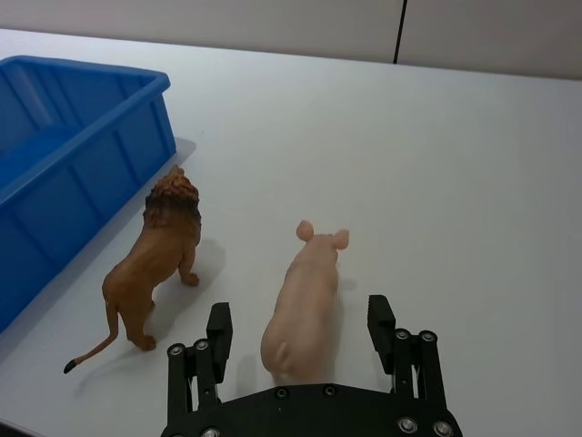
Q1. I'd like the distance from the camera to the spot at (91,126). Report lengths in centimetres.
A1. 24.5 centimetres, roughly.

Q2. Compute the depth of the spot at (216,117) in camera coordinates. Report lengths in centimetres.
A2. About 39.2 centimetres.

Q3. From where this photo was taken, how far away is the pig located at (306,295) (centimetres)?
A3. Close to 18.1 centimetres.

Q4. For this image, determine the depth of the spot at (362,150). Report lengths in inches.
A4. I'd estimate 13.4 inches.

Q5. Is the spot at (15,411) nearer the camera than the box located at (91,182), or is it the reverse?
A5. The spot at (15,411).

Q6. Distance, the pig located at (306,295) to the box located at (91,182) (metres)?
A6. roughly 0.177 metres

